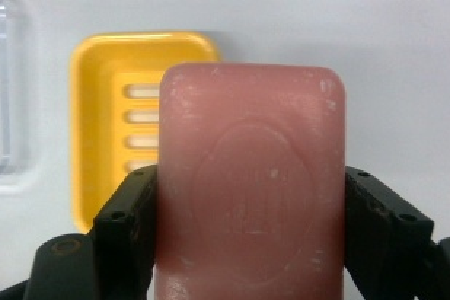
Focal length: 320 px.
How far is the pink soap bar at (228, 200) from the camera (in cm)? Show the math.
Physical size ~ 5.0 cm
Opposite edges: (158, 199), (343, 204)
Size in the image = sqrt((343 - 158)**2 + (204 - 199)**2) = 185 px
Distance = focal length * physical size / size in the image = 320 * 5.0 / 185 = 8.6 cm
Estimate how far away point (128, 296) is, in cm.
7.3
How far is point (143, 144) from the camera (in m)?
0.22
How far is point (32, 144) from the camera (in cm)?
23.6
